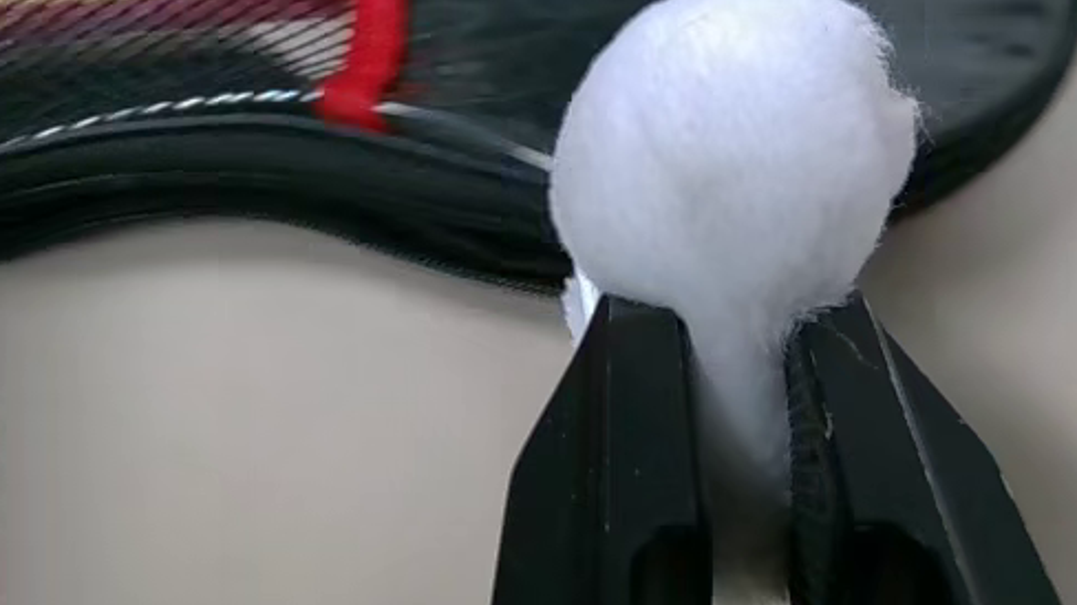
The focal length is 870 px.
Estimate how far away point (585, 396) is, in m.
0.07
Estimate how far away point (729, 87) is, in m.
0.07
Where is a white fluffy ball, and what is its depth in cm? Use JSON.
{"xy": [731, 153], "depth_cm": 7.4}
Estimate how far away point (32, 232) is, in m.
0.17
